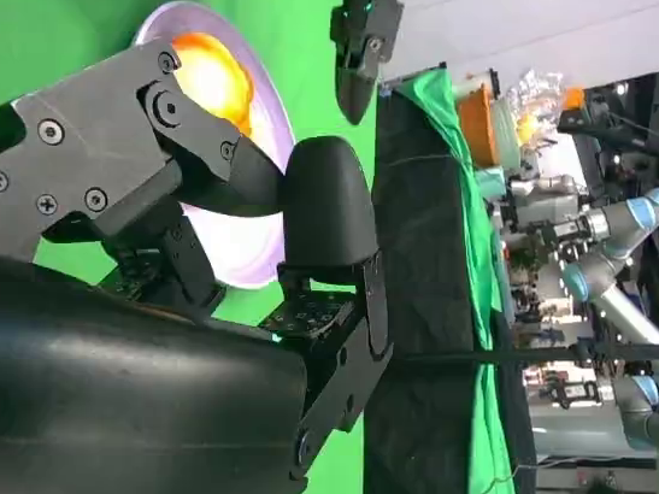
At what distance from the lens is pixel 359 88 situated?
306mm

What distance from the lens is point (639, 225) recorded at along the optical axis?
1154 mm

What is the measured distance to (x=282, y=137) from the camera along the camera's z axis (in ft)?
1.405

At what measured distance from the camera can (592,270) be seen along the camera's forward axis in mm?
1189

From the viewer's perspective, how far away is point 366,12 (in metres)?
0.296

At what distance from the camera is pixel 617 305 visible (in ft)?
3.776
